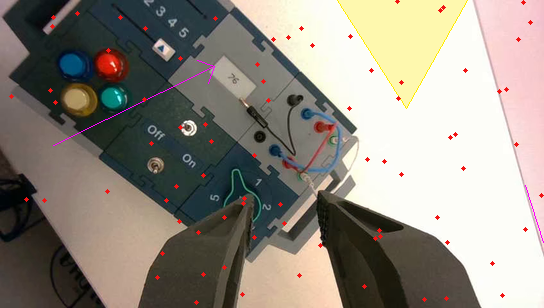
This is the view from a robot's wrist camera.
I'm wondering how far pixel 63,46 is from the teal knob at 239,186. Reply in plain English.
22.4 centimetres

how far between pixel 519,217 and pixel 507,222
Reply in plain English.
The distance is about 2.8 centimetres.

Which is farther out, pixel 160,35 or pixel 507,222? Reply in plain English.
Pixel 507,222.

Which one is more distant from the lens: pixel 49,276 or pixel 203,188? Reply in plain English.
I think pixel 49,276.

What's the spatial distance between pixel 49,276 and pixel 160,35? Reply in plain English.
Roughly 56.6 centimetres in a straight line.

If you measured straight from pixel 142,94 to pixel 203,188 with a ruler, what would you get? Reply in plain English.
Close to 12.0 centimetres.

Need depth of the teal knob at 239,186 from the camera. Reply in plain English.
It's about 29.5 centimetres away.

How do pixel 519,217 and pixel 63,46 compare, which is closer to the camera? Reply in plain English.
Closer: pixel 63,46

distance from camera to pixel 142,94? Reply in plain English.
About 28.6 centimetres from the camera.

